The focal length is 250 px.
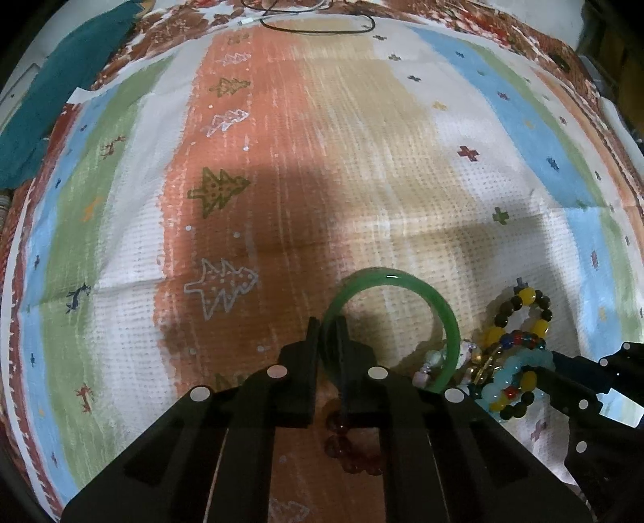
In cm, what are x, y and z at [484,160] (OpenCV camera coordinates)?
(12.9, -8.6, 16.0)

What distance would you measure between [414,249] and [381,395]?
9.1 cm

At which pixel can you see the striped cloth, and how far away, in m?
(362, 160), 0.155 m

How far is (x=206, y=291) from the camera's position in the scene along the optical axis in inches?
4.91

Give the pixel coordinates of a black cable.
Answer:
(315,32)

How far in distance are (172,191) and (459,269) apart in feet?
0.64

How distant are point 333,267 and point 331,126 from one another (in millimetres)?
110

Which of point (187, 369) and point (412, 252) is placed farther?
point (412, 252)

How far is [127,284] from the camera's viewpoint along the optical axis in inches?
4.82

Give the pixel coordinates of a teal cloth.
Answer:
[60,93]

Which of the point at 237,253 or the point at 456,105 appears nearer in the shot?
the point at 237,253

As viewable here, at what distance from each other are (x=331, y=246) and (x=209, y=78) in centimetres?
23.7

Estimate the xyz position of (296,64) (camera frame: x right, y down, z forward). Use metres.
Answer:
(-0.030, -0.208, 0.193)

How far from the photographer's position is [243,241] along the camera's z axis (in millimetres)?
135

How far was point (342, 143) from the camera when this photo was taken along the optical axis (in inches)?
6.27

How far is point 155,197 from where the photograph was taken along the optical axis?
14.2 centimetres

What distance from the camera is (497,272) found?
0.13 meters

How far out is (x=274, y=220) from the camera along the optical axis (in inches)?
5.50

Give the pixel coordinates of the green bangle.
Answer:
(402, 277)

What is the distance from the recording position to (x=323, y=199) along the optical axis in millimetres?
145
